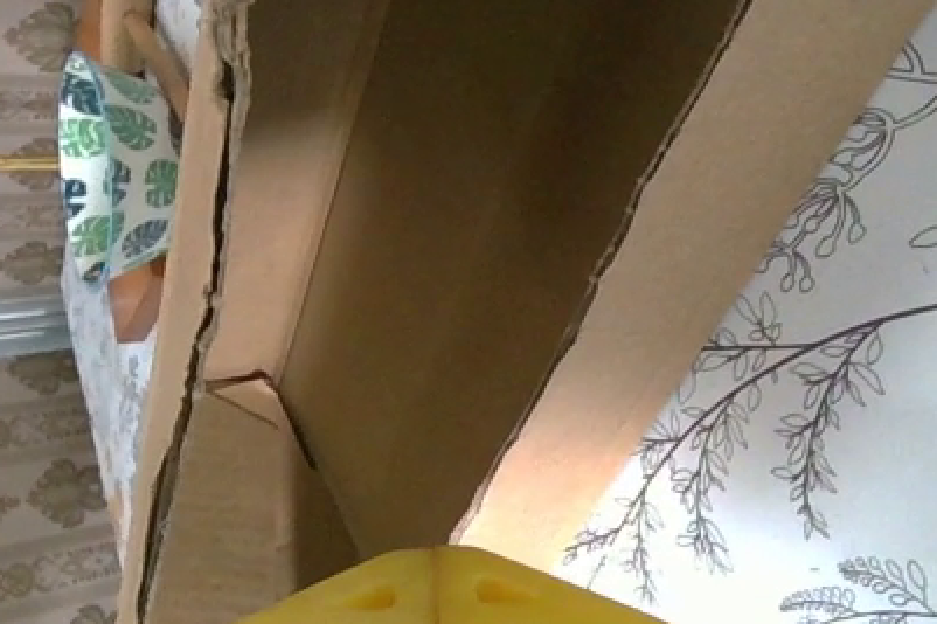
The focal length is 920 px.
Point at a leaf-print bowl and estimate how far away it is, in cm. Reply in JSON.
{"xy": [120, 164], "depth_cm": 41.9}
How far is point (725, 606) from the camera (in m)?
0.192
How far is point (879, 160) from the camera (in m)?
0.154
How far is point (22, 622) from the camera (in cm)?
77.1
